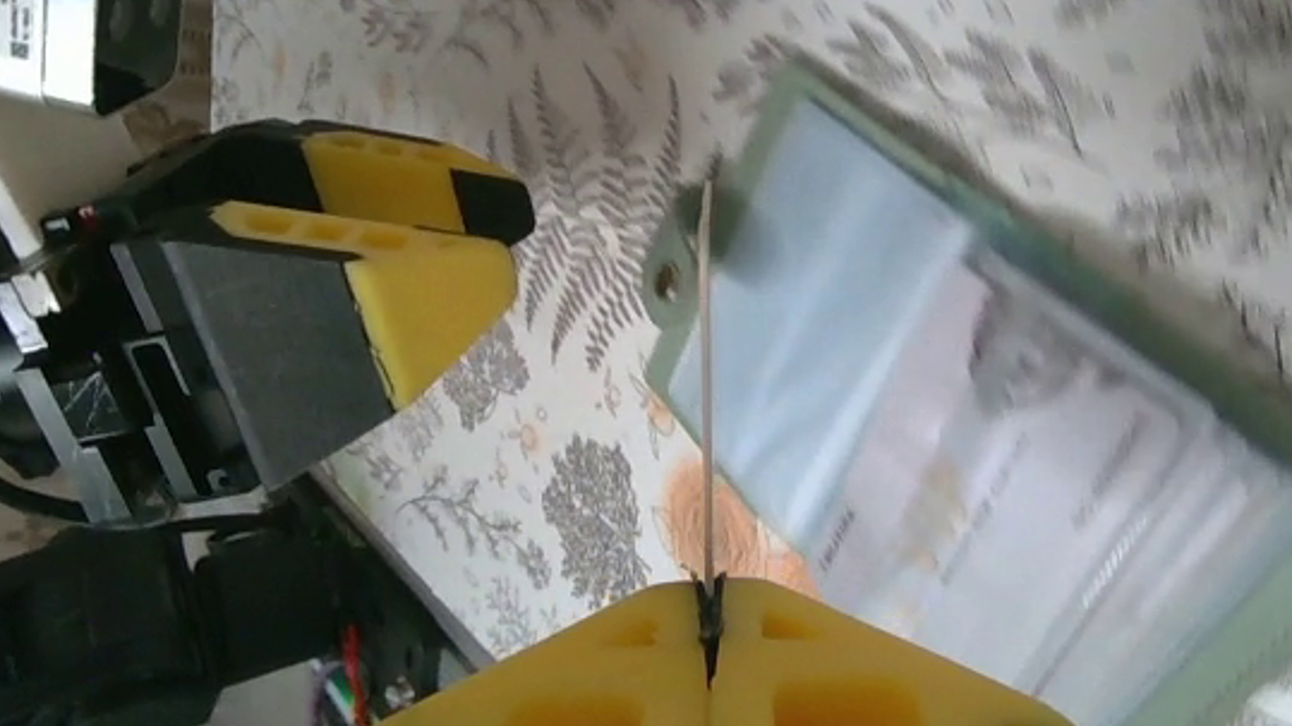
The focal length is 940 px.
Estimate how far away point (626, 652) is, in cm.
7.5
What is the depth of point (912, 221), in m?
0.20
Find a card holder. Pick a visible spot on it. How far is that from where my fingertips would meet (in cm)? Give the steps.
Where the fingertips would meet: at (709, 628), depth ≈ 9.3 cm
Card holder: at (1012, 470), depth ≈ 18.8 cm
Ahead = object depth - fingertip depth = 18.8 - 9.3 = 9.5 cm
Right of the fingertips ≈ 6.2 cm
Down from the fingertips ≈ 0.4 cm
Distance = √(ahead² + right² + down²) = √(9.5² + 6.2² + 0.4²) = 11.4 cm
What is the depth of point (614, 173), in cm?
29.5
